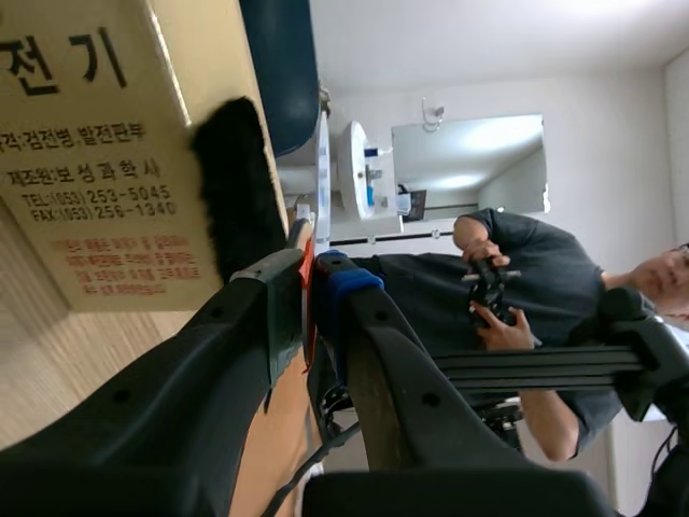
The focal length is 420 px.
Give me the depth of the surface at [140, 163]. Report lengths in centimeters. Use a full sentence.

The estimated depth of the surface at [140, 163] from the camera is 17.3 cm.

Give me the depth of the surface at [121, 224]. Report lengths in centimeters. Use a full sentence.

The estimated depth of the surface at [121, 224] from the camera is 19.2 cm.

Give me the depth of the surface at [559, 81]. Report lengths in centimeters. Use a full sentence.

The estimated depth of the surface at [559, 81] from the camera is 267.9 cm.

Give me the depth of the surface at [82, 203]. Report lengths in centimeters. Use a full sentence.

The estimated depth of the surface at [82, 203] from the camera is 18.7 cm.

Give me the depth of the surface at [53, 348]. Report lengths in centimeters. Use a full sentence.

The estimated depth of the surface at [53, 348] from the camera is 21.9 cm.

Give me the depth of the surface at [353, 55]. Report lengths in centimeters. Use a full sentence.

The estimated depth of the surface at [353, 55] from the camera is 237.5 cm.

